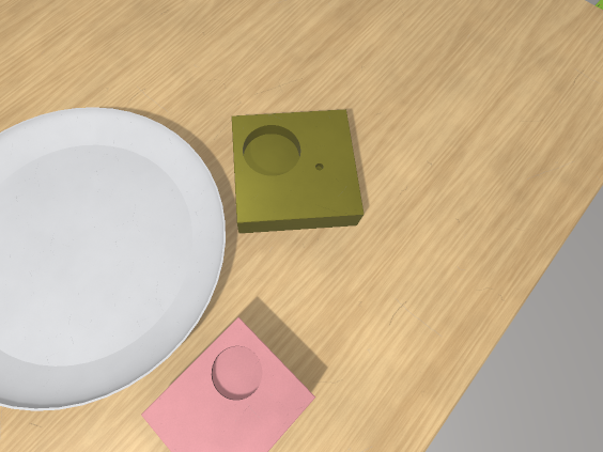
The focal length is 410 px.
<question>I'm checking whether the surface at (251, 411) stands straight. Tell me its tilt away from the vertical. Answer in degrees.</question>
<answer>90 degrees</answer>
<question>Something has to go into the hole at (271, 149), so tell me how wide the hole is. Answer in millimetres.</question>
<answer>49 millimetres</answer>
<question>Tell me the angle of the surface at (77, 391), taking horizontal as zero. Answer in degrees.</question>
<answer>31 degrees</answer>
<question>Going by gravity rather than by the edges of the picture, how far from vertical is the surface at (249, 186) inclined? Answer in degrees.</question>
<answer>90 degrees</answer>
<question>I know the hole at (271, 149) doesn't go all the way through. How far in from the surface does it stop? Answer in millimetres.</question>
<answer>14 millimetres</answer>
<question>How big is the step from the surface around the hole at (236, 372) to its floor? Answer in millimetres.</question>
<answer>6 millimetres</answer>
